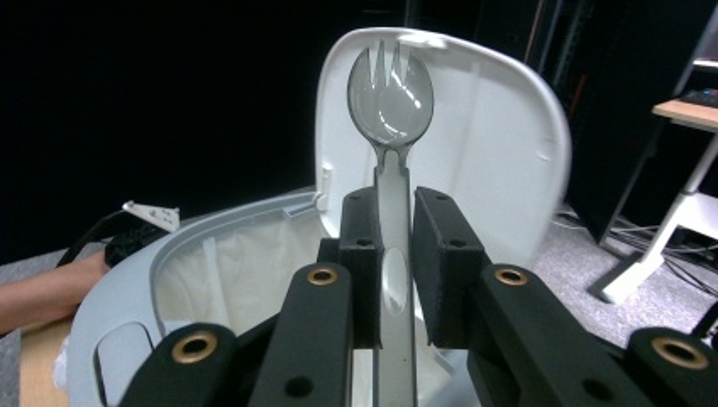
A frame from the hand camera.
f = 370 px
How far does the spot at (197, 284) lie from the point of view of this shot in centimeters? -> About 25 centimeters.
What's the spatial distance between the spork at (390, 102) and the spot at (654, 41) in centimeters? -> My estimate is 176 centimeters.
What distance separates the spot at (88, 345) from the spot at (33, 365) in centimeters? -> Best guess: 37 centimeters.
